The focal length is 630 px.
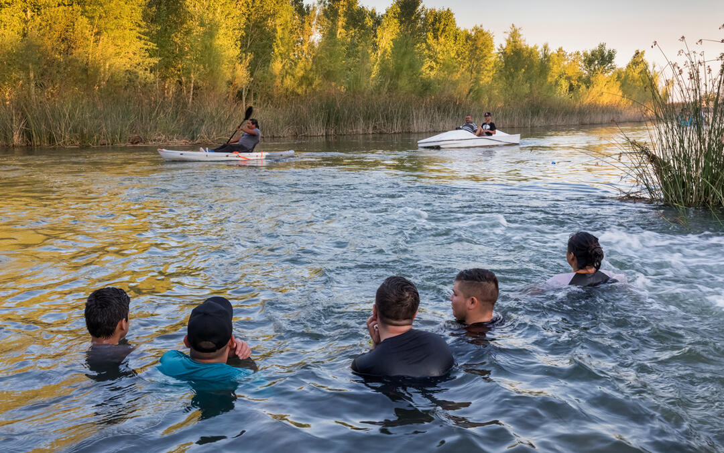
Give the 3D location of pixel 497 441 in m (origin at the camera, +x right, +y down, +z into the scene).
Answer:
(0.78, 1.24, 3.65)

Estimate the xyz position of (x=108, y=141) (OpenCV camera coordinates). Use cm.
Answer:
(-1070, -360, 2675)

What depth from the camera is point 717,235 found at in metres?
9.12

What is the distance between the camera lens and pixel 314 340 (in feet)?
18.0

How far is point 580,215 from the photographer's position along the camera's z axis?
11.2m

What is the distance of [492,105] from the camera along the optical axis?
4266 centimetres

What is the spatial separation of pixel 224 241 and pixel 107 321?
4497 mm

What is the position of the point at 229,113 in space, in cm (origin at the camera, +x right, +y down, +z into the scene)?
(-633, -539, 3025)

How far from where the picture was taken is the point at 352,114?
34625mm

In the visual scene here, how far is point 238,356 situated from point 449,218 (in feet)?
23.0

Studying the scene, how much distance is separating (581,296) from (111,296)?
4336 mm

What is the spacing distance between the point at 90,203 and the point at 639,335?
10.5 meters

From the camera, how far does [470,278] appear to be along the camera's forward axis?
212 inches

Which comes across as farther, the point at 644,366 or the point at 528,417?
the point at 644,366

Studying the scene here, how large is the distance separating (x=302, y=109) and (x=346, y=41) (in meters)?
13.5

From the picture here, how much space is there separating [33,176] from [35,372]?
512 inches

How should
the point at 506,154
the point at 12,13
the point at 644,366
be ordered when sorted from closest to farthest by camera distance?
the point at 644,366, the point at 506,154, the point at 12,13

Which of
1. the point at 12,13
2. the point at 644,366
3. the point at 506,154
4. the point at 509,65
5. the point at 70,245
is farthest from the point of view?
the point at 509,65

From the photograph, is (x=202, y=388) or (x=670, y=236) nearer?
(x=202, y=388)

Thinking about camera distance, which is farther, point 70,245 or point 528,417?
point 70,245

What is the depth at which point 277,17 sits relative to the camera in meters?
47.6

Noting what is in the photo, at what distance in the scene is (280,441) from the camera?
367 cm

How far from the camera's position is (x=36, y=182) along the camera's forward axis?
1502 centimetres
